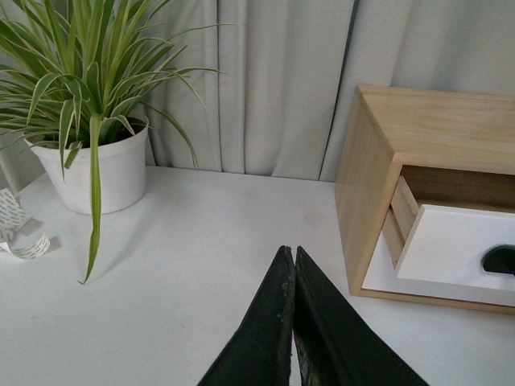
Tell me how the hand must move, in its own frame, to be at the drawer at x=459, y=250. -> Right: 158 mm / down: 104 mm / forward: 128 mm
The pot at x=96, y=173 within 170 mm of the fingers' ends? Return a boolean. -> False
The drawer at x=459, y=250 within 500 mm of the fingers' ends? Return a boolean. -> True
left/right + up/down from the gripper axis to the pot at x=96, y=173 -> Left: 208 mm / down: 105 mm
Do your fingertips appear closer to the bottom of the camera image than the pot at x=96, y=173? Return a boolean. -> True
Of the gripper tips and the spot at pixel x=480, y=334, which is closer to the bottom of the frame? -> The spot at pixel x=480, y=334
